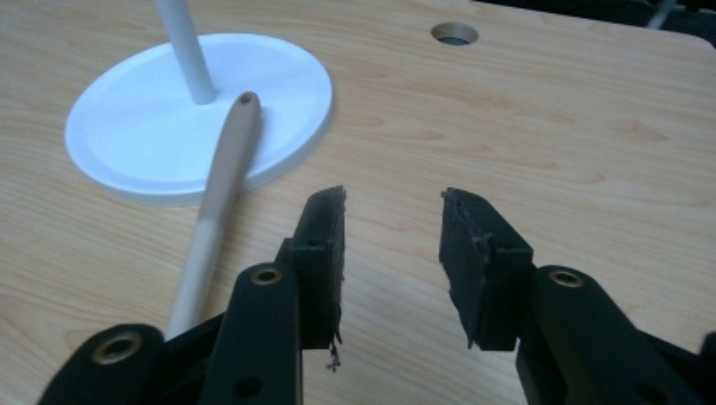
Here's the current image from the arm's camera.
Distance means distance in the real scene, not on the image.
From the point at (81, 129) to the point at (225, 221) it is sixteen centimetres.
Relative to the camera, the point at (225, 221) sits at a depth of twenty-two centimetres.
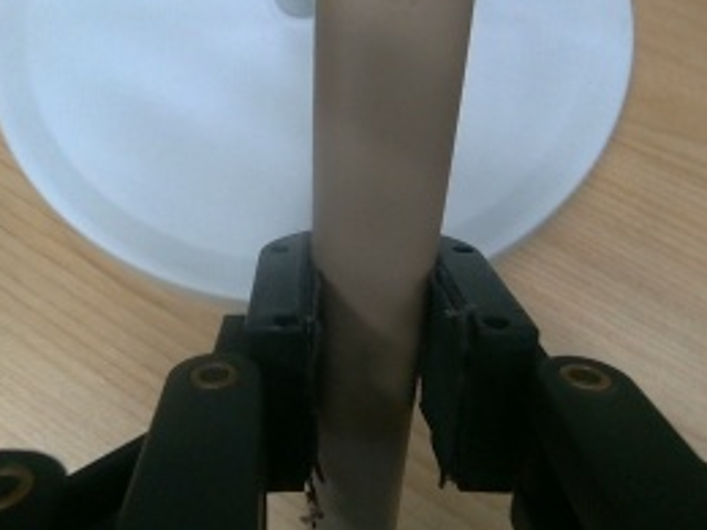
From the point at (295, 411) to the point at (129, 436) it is ten centimetres.
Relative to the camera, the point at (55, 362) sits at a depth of sixteen centimetres.
